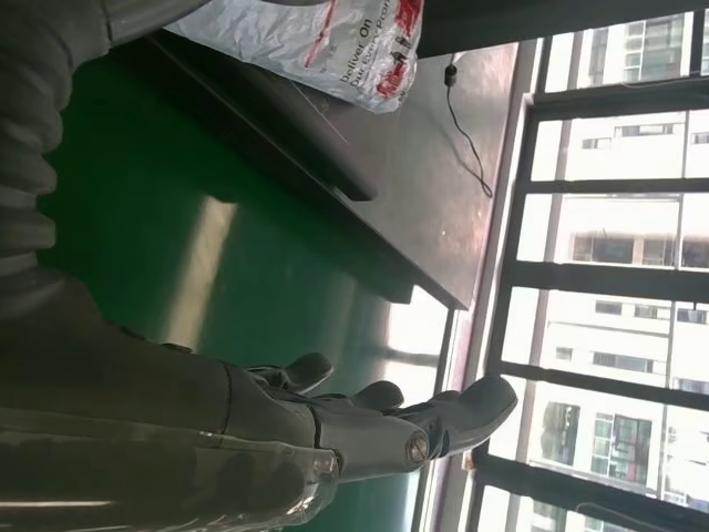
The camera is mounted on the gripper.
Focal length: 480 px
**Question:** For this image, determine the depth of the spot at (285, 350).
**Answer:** 16.5 inches or so.

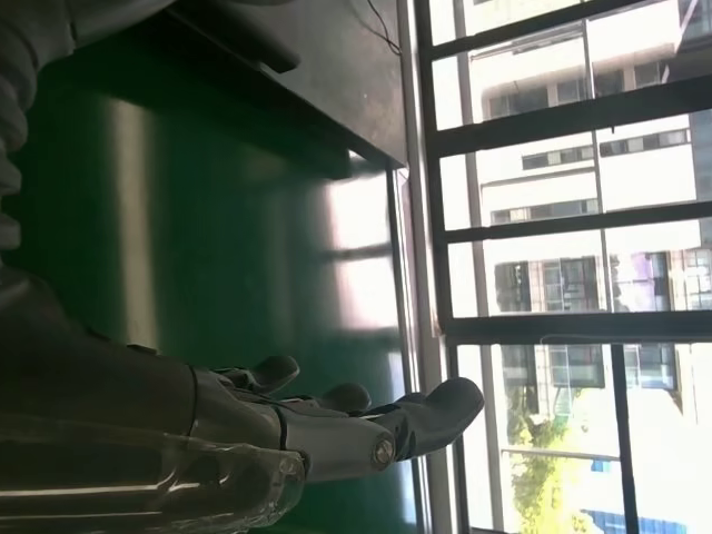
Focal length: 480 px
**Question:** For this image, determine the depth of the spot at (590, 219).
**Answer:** 85.0 inches or so.

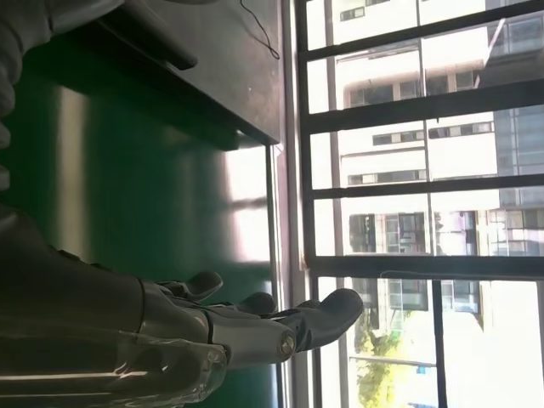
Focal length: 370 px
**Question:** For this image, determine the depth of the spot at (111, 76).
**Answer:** 15.1 inches or so.

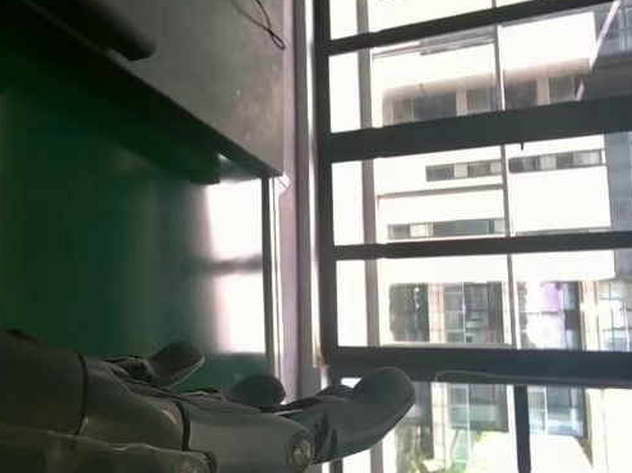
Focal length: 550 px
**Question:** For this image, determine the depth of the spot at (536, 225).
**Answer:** 88.5 inches or so.

